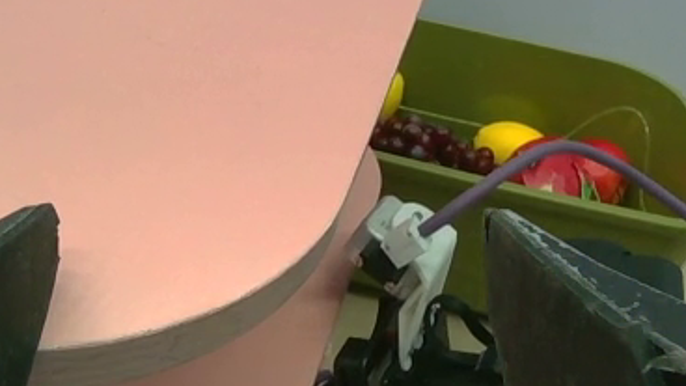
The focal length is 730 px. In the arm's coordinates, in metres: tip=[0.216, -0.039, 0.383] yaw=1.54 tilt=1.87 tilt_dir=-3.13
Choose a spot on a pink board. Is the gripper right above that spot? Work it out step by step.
Pink board: at (155, 51)
Going straight down, the gripper lands at: (255, 291)
Gap right in the image ≈ -0.038 m
Gap up in the image ≈ 0.098 m
Image right, in the arm's axes = (cos(yaw), sin(yaw)) = (cos(1.54), sin(1.54)) = (0.031, 1.000)
Image up, in the arm's axes = (-sin(yaw), cos(yaw)) = (-1.000, 0.031)
Move = gap right × image right + gap up × image up = -0.038 × (0.031, 1.000) + 0.098 × (-1.000, 0.031) = (-0.099, -0.035) m
Target = tip + move = (0.216, -0.039) + (-0.099, -0.035) = (0.117, -0.074) m
Distance to move = √((-0.099)² + (-0.035)²) = 0.105 m
Lined up (within 0.02 m)? 0.105 ≥ 0.02, so no
